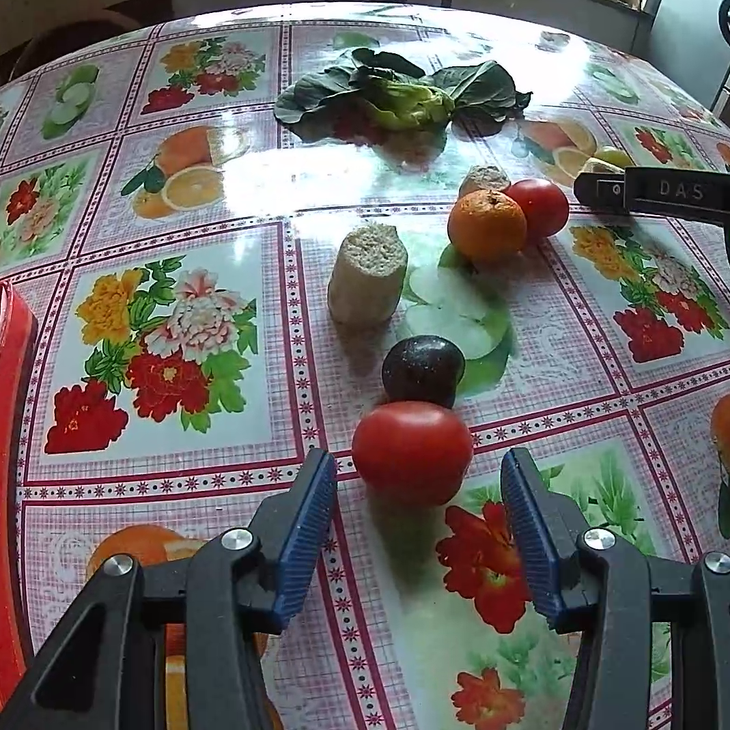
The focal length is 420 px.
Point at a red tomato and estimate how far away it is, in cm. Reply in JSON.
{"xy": [410, 448], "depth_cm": 10.8}
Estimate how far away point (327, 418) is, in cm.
13.8
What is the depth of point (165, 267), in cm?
16.6
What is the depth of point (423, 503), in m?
0.11
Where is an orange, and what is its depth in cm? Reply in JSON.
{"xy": [485, 227], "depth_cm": 17.2}
